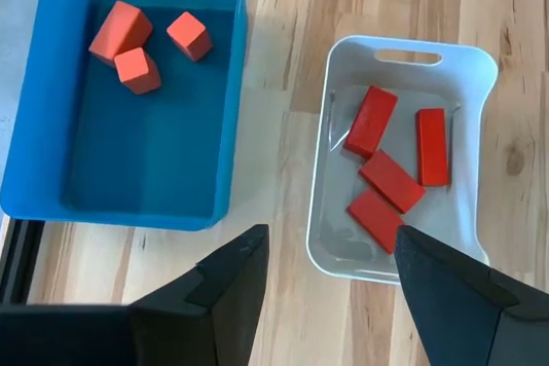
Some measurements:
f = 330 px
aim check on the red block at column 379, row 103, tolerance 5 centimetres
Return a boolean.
false

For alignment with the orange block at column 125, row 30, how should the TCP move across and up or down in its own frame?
19.3 centimetres to the left, 8.7 centimetres up

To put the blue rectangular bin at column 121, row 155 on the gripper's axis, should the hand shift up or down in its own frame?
down

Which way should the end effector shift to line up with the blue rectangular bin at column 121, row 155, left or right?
left

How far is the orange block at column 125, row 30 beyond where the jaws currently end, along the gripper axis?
26.6 centimetres

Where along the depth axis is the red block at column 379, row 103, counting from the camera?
31.2 centimetres

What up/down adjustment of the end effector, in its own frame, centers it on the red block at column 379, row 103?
2.0 centimetres up

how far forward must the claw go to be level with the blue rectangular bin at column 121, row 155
23.7 centimetres

